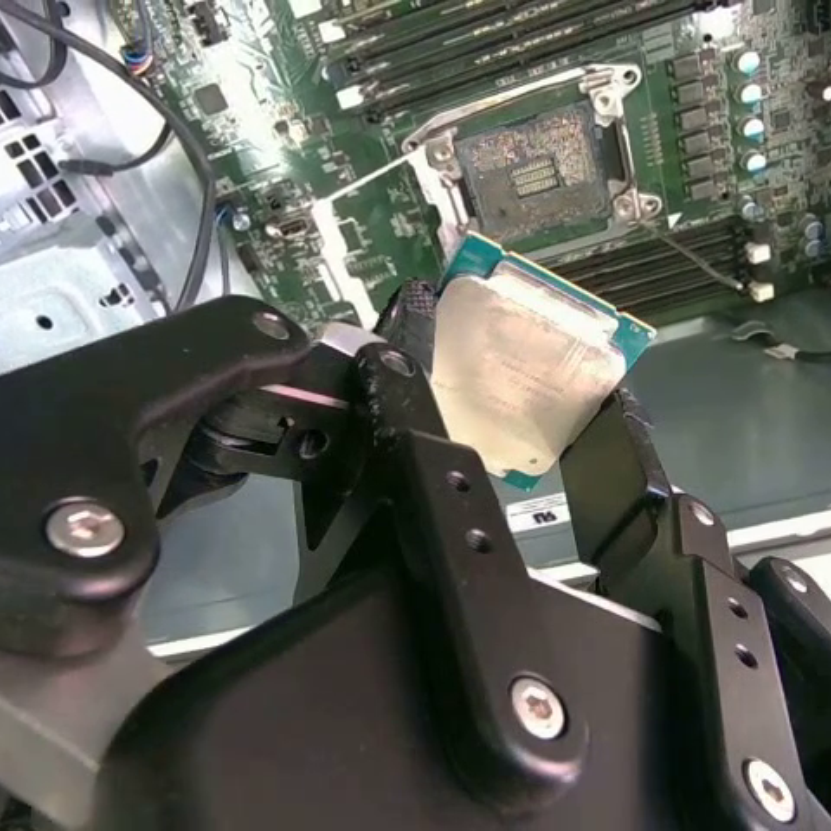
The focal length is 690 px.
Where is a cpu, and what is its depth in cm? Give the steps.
Position in the image: (527, 355)
Endpoints: (435, 322), (594, 413)
Apparent size = sqrt((594 - 435)^2 + (413 - 322)^2) = 183 px
Actual size ≈ 3.9 cm
Distance from the camera = focal length * actual size / apparent size = 690 * 3.9 / 183 = 14.7 cm
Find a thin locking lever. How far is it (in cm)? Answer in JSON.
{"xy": [719, 274], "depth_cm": 32.2}
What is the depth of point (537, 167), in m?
0.30
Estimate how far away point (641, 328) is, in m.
0.14
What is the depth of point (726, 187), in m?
0.30
